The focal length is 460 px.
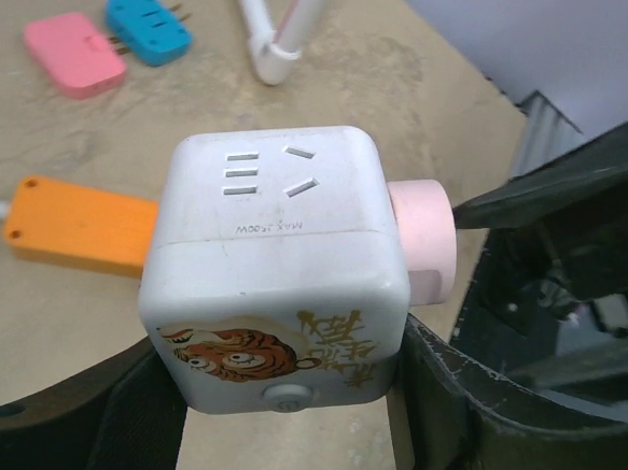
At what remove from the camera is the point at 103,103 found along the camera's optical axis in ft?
1.24

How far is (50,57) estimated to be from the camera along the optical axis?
1.159 feet

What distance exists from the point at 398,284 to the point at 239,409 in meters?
0.06

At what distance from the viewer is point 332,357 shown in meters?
0.11

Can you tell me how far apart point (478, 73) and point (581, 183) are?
1.862ft

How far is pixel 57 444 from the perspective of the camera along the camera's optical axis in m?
0.07

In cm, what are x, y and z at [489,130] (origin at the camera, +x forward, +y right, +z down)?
(61.1, 23.3, -13.9)

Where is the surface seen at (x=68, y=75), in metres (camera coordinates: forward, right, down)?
(0.355, -0.188, -0.122)

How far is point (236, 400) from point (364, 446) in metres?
0.28

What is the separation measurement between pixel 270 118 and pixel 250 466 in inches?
11.95

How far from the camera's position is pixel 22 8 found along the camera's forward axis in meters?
0.38

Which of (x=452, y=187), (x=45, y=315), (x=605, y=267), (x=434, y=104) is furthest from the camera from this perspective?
(x=434, y=104)

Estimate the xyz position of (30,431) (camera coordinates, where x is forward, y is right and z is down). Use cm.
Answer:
(6.1, -3.8, 2.6)

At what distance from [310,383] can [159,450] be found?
0.04 m

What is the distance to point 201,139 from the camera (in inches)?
4.68

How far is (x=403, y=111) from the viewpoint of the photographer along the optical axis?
0.55 metres

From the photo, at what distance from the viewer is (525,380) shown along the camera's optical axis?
132 mm

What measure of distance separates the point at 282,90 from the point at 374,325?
0.41m

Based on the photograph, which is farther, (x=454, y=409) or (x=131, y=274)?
(x=131, y=274)

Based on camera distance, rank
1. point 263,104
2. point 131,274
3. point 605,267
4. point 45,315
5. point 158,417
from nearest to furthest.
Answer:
point 158,417 < point 605,267 < point 45,315 < point 131,274 < point 263,104

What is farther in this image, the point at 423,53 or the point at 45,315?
the point at 423,53

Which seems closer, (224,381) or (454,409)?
(454,409)

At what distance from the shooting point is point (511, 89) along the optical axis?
70.9 cm
